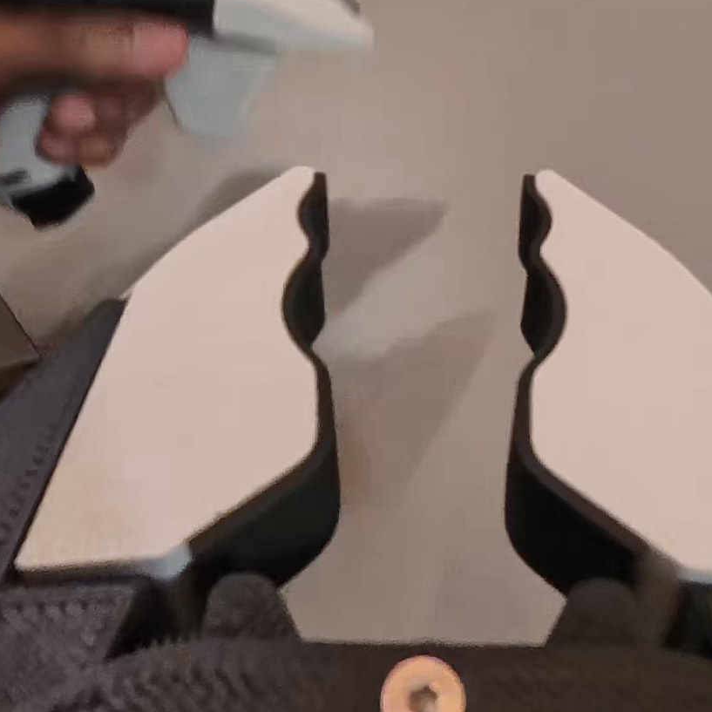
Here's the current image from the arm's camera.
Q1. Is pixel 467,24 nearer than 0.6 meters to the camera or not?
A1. Yes

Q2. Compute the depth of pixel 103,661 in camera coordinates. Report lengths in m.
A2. 0.064 meters

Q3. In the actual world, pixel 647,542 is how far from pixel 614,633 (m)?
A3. 0.010 meters

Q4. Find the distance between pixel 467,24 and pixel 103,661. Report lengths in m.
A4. 0.349 meters

